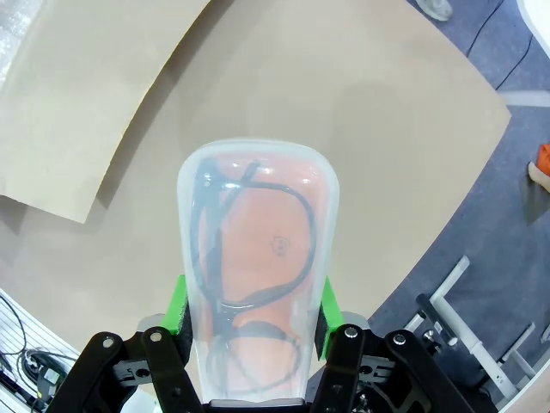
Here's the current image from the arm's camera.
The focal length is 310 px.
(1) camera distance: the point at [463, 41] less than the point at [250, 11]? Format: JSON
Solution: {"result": false}
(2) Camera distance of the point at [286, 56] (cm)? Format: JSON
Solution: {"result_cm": 26.6}
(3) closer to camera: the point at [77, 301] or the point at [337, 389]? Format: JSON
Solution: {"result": "point at [337, 389]"}
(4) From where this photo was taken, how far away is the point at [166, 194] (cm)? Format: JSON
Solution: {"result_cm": 30.1}
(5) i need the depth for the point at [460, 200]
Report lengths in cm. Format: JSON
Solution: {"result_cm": 31.3}
